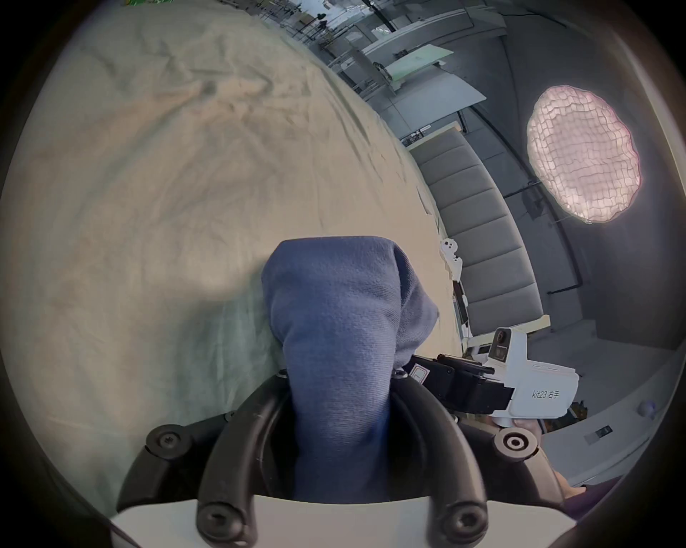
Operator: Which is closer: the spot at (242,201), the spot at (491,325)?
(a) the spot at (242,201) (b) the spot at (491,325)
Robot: a
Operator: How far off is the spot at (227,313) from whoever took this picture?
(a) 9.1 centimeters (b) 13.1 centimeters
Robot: a
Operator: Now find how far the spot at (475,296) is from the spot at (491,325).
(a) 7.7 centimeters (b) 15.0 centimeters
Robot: b
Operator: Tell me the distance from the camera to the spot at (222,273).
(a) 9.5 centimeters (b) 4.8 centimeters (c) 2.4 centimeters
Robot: a
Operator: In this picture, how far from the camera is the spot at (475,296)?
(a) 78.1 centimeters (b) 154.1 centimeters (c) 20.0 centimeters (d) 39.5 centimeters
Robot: a
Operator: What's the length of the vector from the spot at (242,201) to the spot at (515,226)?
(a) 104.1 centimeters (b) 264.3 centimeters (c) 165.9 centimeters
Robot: a
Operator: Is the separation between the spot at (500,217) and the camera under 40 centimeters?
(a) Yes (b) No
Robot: b
